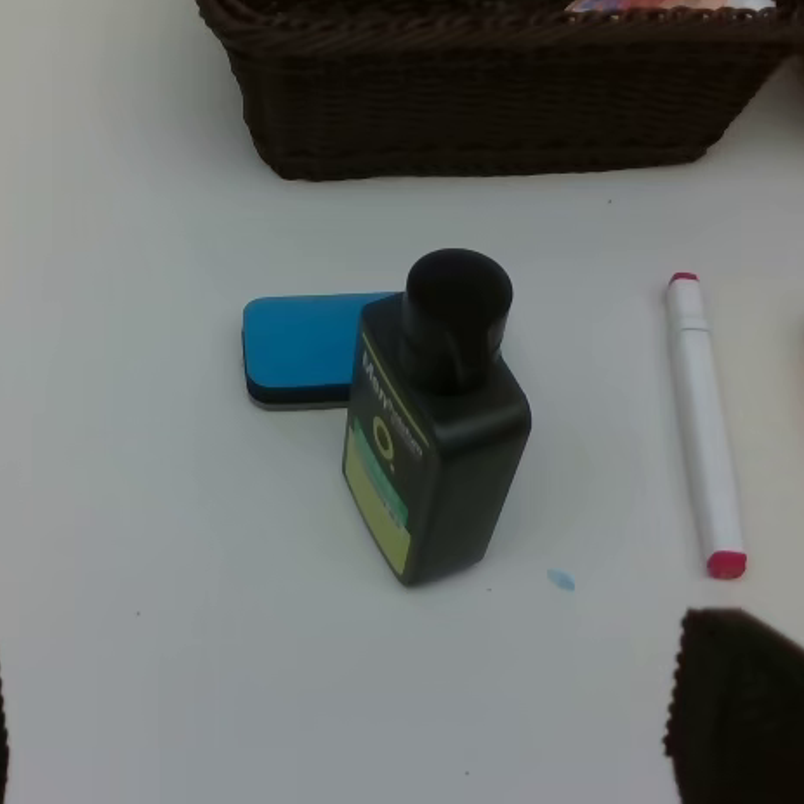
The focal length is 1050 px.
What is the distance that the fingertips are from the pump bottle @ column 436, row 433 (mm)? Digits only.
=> 203
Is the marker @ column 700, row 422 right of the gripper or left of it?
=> right
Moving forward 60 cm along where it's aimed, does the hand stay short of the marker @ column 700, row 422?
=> no
